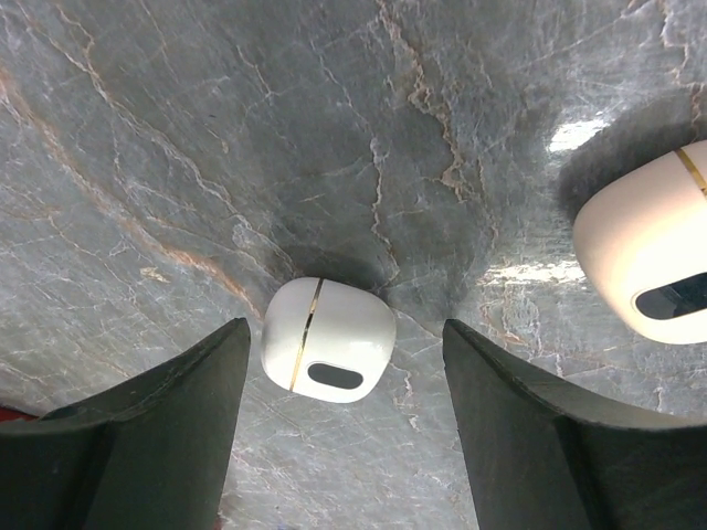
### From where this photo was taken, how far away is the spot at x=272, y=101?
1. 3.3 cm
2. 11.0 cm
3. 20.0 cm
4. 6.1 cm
2.

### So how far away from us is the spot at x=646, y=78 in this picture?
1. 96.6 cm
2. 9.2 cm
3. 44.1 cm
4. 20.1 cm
2.

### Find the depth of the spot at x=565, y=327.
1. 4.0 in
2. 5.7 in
2.

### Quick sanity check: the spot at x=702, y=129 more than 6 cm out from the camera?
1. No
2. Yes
2.

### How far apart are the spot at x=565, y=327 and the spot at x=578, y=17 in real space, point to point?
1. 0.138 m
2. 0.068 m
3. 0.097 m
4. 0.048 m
3.

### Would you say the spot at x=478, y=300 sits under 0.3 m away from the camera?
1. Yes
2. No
1.

